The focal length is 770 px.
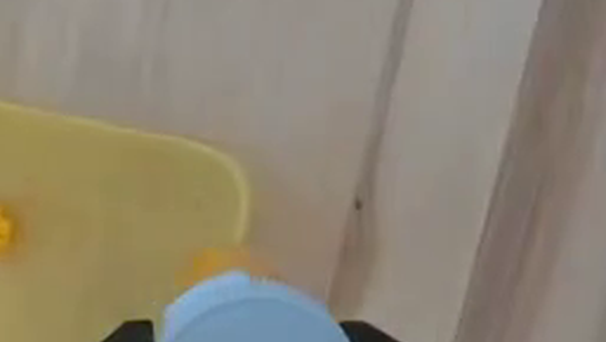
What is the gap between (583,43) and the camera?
283mm

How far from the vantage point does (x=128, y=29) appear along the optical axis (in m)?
0.291

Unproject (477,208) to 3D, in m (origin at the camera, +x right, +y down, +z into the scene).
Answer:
(0.061, 0.014, 0.286)

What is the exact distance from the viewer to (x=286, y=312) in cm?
9.6

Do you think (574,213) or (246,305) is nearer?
(246,305)

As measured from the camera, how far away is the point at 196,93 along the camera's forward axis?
290 millimetres

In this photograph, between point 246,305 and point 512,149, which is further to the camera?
point 512,149

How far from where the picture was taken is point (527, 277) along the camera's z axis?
286 mm

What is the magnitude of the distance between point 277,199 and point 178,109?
0.167 ft

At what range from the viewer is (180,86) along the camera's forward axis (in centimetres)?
29.0

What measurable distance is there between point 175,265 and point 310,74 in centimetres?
8.8

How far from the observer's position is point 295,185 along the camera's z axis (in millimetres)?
289

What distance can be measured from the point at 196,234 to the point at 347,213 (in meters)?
0.058

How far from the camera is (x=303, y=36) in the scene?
287mm

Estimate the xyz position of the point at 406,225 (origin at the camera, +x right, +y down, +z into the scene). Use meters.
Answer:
(0.036, 0.020, 0.288)

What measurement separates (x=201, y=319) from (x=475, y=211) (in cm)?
20.5

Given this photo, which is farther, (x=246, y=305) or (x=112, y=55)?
(x=112, y=55)

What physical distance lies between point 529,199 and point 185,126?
0.127 m

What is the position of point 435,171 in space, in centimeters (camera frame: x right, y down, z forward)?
(4.6, 0.1, 28.7)

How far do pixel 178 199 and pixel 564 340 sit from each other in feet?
0.490

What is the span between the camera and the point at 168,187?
291 mm
